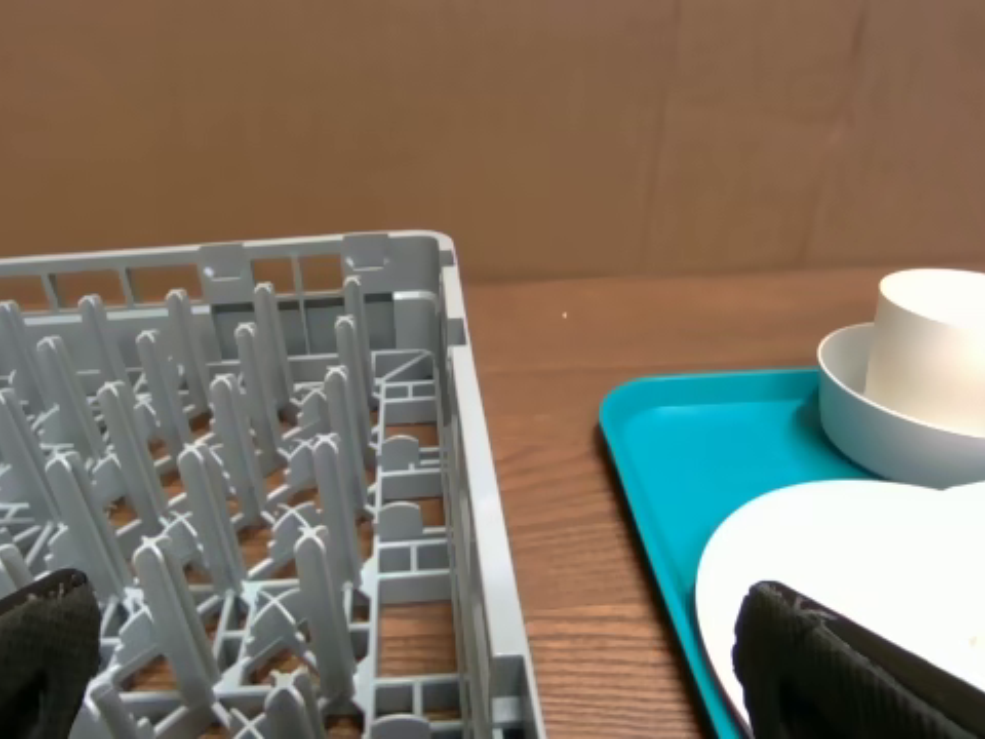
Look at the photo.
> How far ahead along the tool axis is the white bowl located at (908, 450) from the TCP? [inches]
Roughly 8.0 inches.
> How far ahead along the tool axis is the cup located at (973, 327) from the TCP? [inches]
Roughly 8.4 inches.
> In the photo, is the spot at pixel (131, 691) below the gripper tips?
Yes.
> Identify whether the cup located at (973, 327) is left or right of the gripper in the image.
Right.
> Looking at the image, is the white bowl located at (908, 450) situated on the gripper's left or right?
Right.
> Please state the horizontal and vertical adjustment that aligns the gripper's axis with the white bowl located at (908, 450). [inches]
9.4 inches to the right and 4.1 inches down.
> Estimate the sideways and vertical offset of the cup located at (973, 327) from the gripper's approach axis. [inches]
10.1 inches to the right and 1.7 inches down.
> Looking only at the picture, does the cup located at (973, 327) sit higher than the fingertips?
Yes.
